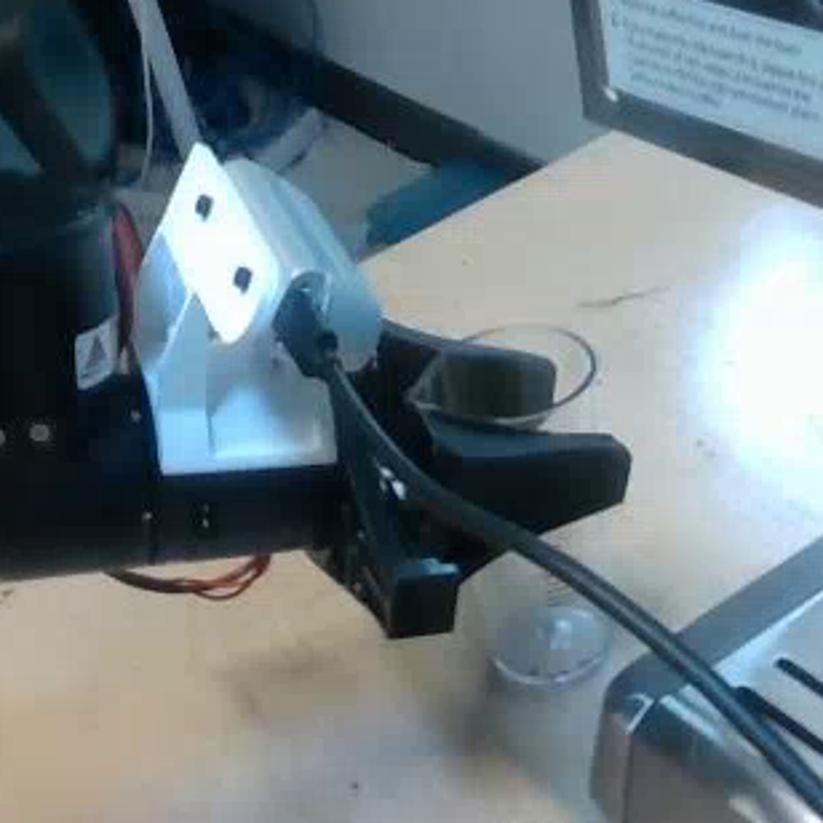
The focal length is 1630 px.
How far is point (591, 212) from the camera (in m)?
0.785
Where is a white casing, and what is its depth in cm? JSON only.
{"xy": [233, 407], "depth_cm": 44.0}
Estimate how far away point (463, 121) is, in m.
2.275
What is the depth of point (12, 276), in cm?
38.5
